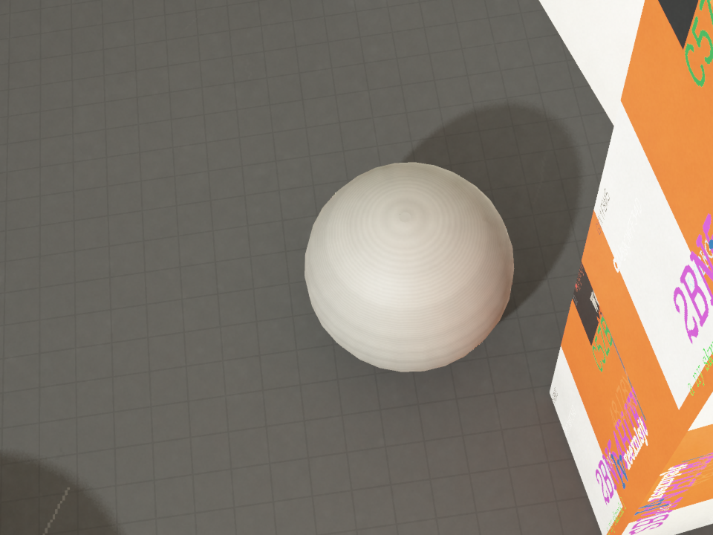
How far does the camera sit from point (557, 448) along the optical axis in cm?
30.4

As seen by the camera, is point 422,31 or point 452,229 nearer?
point 452,229

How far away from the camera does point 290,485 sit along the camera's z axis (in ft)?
1.003

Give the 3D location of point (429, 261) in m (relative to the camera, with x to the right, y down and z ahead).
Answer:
(0.018, -0.002, 0.273)

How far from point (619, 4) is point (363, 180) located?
91mm

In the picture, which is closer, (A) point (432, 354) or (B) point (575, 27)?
(A) point (432, 354)

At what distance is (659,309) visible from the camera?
19.2cm

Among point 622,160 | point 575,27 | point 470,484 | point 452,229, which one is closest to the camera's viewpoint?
point 622,160

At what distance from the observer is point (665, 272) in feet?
0.602

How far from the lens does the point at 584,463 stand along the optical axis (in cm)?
28.9

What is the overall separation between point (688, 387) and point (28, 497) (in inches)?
7.77

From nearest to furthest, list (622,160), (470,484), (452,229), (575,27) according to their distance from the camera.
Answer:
1. (622,160)
2. (452,229)
3. (470,484)
4. (575,27)

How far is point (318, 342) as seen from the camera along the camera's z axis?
32.4 cm

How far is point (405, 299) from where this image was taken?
0.897ft

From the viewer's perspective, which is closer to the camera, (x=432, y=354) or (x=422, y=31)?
(x=432, y=354)

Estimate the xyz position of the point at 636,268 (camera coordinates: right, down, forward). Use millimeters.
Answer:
(50, 0, 199)

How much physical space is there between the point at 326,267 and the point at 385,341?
0.95 inches

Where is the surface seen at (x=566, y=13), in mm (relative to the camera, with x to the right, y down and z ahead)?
(67, -81, 352)

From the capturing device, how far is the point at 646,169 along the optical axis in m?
0.179

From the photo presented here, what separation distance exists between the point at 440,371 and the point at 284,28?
13.5 centimetres

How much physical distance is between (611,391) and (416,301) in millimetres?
56

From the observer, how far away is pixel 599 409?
0.841 feet

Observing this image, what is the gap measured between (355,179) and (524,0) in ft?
0.386
